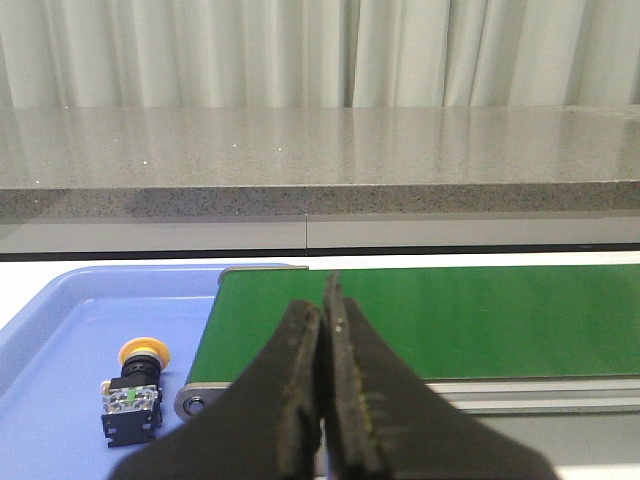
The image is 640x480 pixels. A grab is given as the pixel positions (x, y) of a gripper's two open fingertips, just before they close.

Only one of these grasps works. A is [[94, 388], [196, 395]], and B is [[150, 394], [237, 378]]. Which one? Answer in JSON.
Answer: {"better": "A", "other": "finger_hits_object"}

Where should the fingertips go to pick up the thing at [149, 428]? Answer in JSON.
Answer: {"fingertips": [[83, 419], [185, 380]]}

